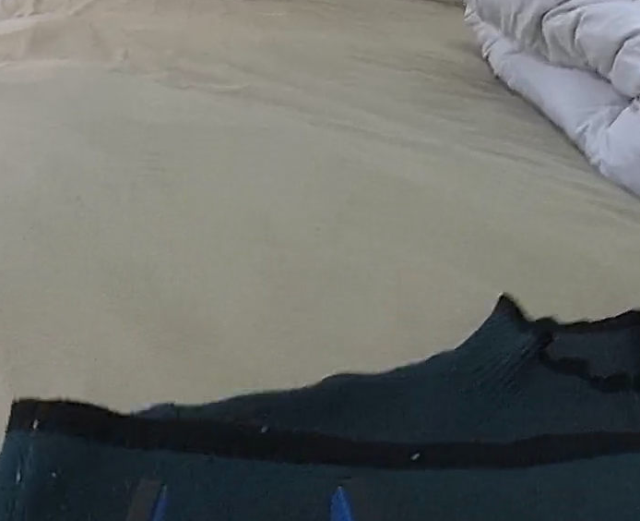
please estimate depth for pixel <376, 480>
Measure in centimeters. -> 15.7 cm
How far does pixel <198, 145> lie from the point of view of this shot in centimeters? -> 36.0 cm
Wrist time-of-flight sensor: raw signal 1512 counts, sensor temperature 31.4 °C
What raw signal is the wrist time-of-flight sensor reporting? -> The raw signal is 1512 counts.
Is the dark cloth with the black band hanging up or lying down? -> Lying down
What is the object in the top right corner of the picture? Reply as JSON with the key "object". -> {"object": "white quilt"}
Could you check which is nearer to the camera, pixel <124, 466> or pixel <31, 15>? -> pixel <124, 466>
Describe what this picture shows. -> A dark teal cloth with black trim lies on a beige sheet, with part of a puffy white quilt in the upper right and blue tips at the bottom edge.
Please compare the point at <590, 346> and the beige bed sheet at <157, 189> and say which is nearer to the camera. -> the point at <590, 346>
